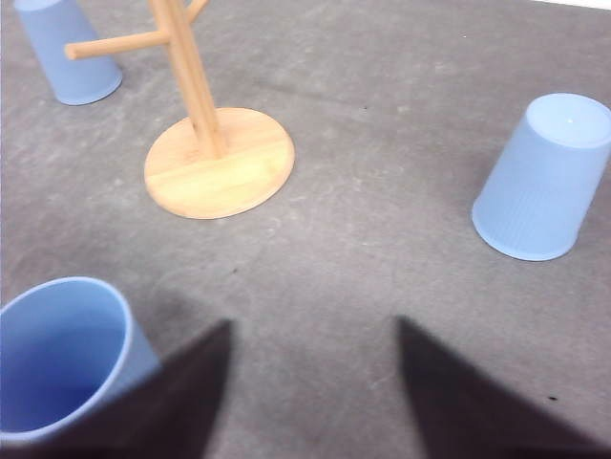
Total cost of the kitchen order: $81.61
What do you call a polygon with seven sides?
A heptagon
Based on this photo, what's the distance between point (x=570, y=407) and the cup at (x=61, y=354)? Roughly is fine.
32cm
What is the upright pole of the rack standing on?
The pole is standing on a round wooden base.
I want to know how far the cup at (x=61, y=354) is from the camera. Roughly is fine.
27cm
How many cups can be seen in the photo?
There are three cups in the photo.
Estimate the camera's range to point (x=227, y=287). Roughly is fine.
35cm
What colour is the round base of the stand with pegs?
Light wood tan
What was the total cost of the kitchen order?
The total cost of the kitchen order was $81.61.
